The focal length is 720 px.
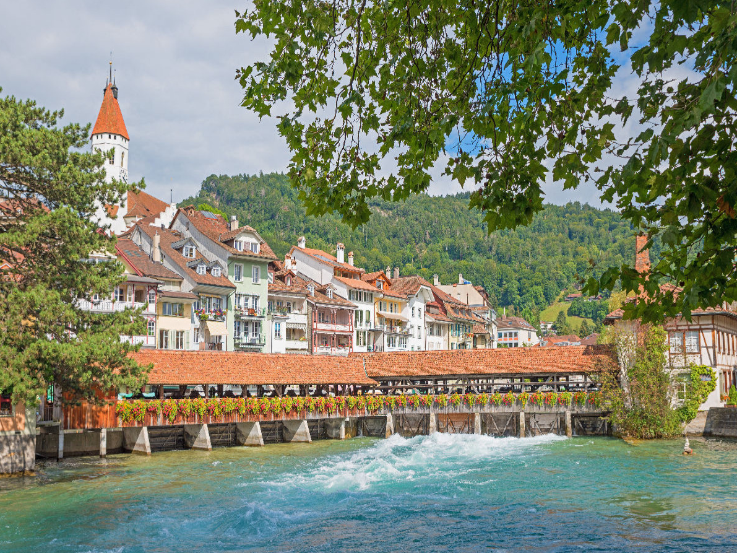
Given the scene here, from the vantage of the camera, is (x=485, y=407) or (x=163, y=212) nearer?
(x=485, y=407)

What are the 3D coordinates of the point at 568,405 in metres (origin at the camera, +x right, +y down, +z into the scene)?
(10.33, 6.63, 37.33)

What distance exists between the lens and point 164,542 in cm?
1578

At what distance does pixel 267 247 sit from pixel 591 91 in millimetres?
51411

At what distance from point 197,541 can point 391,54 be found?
487 inches

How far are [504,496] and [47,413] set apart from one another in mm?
18567

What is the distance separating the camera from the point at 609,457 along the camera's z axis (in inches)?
1123

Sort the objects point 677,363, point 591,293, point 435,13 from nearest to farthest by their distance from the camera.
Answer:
point 591,293, point 435,13, point 677,363

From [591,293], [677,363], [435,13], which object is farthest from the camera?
[677,363]

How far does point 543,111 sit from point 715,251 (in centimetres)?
216

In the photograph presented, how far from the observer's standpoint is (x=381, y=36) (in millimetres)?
7621

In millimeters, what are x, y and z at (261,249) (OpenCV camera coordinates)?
(-8158, -2074, 55146)

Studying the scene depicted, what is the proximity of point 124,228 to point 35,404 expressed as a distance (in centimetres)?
5318

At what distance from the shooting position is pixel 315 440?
37965mm

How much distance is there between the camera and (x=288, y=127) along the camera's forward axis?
23.0ft

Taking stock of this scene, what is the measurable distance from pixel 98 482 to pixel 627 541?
1595 cm

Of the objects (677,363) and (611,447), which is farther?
(677,363)

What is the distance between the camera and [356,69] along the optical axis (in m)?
6.64

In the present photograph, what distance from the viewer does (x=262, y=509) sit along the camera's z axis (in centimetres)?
1917

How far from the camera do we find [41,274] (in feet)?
76.3

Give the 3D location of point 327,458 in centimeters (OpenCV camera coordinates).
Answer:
(-171, 750, 2983)

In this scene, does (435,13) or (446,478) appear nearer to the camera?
(435,13)

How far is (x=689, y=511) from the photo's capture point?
1796 cm
